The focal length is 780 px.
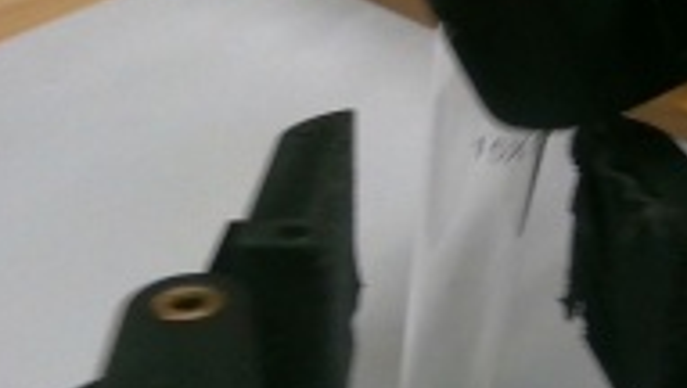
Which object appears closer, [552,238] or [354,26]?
[552,238]

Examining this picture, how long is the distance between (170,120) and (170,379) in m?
0.264

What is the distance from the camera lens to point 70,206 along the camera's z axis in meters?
0.286

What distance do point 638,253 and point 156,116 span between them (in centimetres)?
26.7

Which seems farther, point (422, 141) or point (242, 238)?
point (422, 141)

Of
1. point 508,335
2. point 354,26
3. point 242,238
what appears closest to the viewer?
point 242,238

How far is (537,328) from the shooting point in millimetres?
238

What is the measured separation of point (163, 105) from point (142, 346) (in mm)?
268

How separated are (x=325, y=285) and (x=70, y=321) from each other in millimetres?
190

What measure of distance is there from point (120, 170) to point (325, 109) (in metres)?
0.084

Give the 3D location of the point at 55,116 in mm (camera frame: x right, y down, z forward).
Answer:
(-117, -32, 324)

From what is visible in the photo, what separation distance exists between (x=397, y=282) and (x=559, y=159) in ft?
0.283

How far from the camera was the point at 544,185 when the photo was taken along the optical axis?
0.283 m

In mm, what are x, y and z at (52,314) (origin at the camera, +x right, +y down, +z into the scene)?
(-90, 37, 251)

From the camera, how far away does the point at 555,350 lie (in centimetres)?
23.2

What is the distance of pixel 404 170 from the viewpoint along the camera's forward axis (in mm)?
292

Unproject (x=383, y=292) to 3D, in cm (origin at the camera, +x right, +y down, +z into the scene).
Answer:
(1.3, 3.1, 25.1)

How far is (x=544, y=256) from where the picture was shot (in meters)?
0.258

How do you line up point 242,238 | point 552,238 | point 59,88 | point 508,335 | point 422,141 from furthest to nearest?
point 59,88 > point 422,141 > point 552,238 > point 508,335 > point 242,238

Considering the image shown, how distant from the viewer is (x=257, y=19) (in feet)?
1.223

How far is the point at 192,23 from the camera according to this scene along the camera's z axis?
37.3cm

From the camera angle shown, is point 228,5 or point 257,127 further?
point 228,5

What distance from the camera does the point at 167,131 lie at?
0.315 metres
